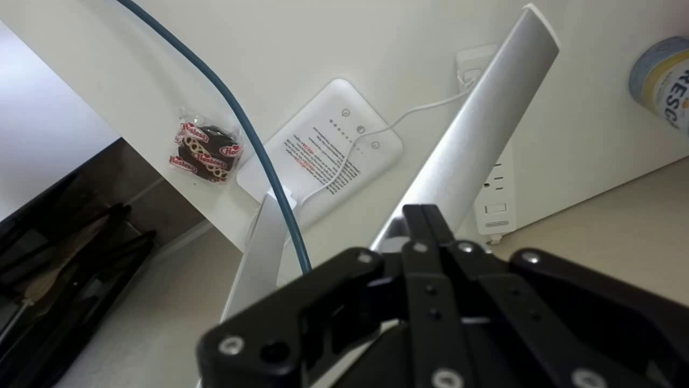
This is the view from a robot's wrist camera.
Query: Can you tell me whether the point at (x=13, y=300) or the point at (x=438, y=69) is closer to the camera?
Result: point at (x=438, y=69)
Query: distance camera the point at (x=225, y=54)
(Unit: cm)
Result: 41
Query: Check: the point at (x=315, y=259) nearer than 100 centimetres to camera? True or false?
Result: true
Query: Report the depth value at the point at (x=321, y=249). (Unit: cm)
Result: 54
